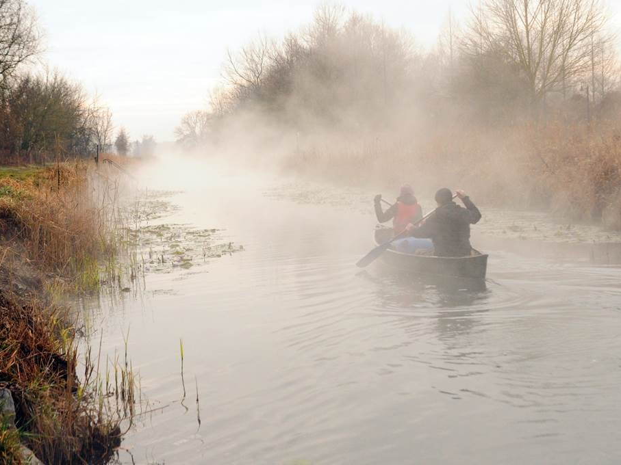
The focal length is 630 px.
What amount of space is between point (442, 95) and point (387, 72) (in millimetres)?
9545

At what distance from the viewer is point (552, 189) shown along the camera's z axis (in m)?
17.0

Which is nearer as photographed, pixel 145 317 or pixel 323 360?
pixel 323 360

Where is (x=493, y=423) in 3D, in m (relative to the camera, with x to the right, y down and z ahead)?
(1.44, 1.51, 4.95)

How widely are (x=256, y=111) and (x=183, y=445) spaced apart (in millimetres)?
56757

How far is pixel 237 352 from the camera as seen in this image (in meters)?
6.97

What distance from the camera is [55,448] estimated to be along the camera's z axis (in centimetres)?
429

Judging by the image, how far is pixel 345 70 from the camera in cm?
4617

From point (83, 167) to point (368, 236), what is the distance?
6955 millimetres

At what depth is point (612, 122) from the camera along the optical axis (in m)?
19.2

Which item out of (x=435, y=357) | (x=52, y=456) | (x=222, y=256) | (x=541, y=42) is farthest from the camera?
(x=541, y=42)

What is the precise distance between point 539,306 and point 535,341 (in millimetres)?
1602

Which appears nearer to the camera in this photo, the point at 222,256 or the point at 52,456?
the point at 52,456

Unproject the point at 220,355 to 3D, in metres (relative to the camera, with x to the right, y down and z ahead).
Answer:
(-0.98, 1.34, 6.90)

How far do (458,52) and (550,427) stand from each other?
33302 millimetres

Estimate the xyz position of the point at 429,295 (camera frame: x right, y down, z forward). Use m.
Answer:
(1.80, 0.94, 9.49)

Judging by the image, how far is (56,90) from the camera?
43.2 m

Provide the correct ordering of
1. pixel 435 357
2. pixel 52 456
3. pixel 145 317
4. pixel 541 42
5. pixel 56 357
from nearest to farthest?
pixel 52 456, pixel 56 357, pixel 435 357, pixel 145 317, pixel 541 42

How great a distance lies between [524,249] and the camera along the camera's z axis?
12.8 m

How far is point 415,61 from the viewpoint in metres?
47.9

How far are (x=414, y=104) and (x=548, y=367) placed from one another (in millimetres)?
36897

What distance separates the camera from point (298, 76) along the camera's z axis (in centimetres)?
4882

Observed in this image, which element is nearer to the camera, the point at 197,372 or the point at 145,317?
the point at 197,372
